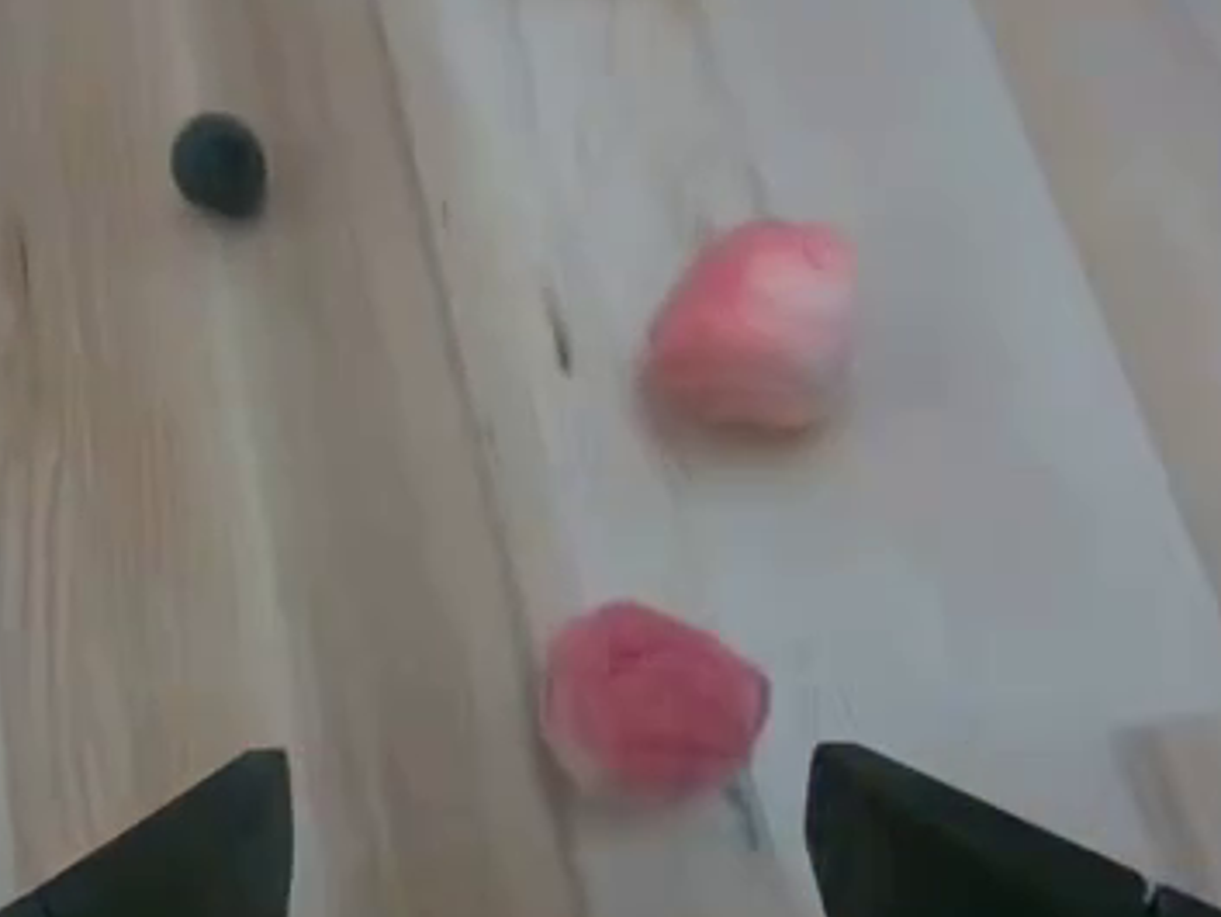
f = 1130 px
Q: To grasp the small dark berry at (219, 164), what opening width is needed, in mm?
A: 15 mm
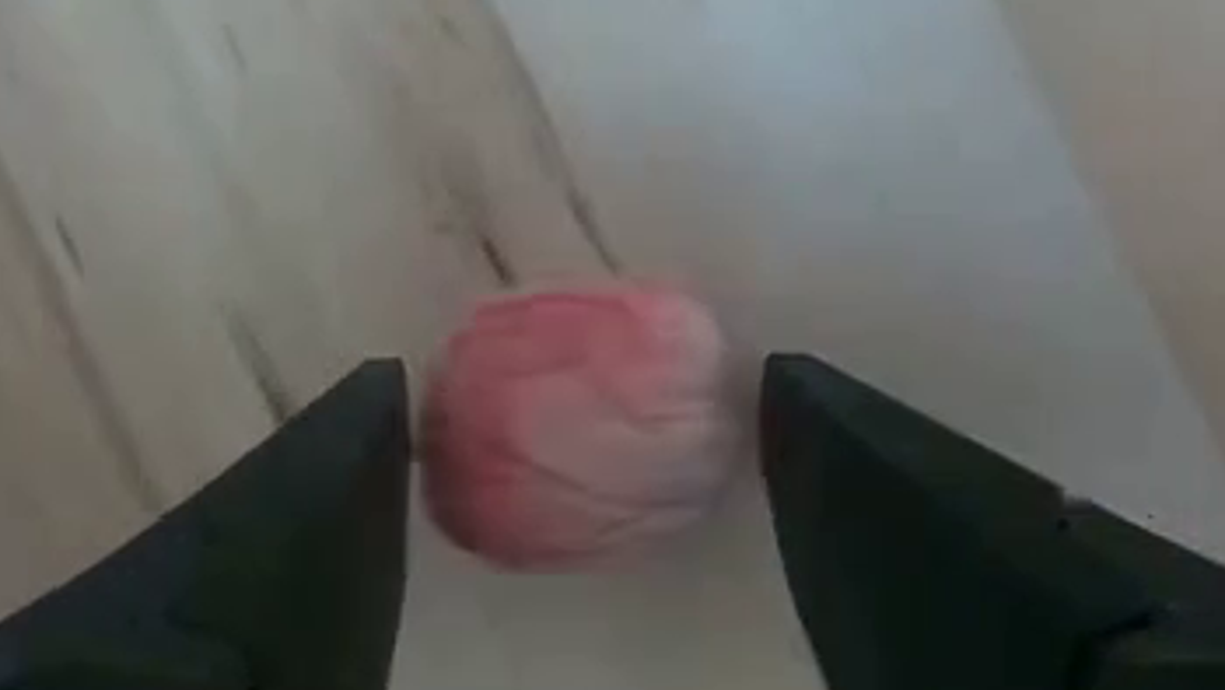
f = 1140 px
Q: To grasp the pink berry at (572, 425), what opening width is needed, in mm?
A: 26 mm
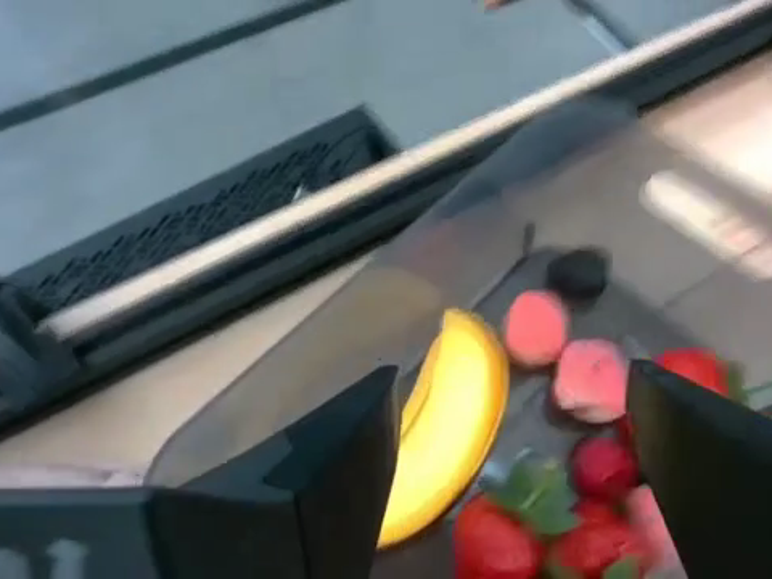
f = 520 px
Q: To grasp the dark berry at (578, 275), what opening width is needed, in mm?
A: 28 mm
